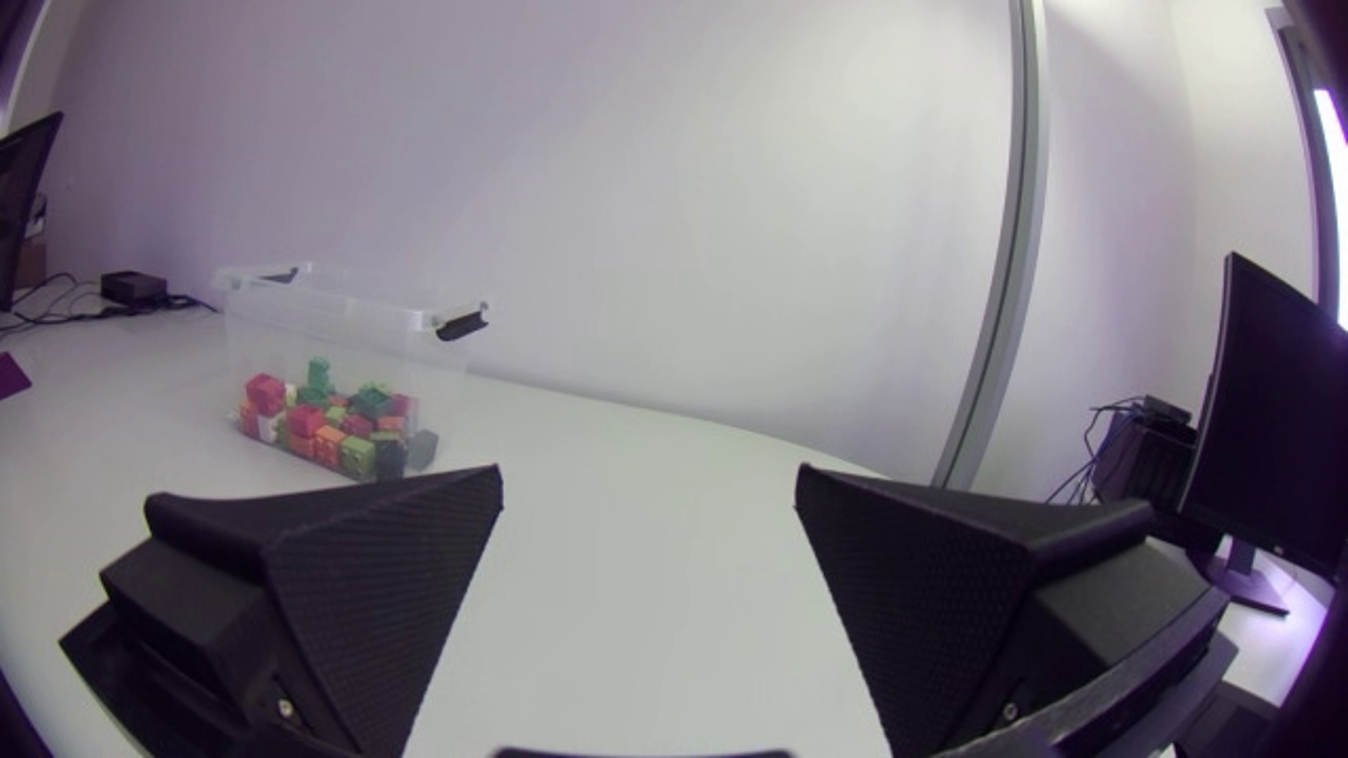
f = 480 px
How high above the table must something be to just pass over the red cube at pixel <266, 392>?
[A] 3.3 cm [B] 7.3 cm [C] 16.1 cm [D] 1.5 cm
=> B
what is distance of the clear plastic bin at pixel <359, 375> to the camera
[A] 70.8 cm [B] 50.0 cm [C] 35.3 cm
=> C
